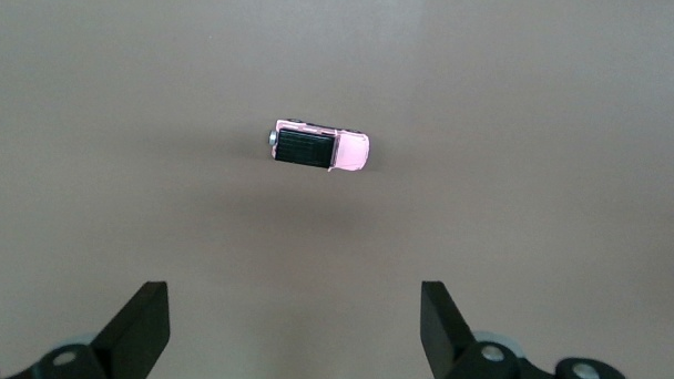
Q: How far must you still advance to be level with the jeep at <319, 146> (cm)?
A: Roughly 37.8 cm
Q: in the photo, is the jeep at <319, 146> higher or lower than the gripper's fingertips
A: Higher
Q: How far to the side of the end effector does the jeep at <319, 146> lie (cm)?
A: Right: 0.6 cm
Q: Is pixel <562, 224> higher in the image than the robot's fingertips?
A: Yes
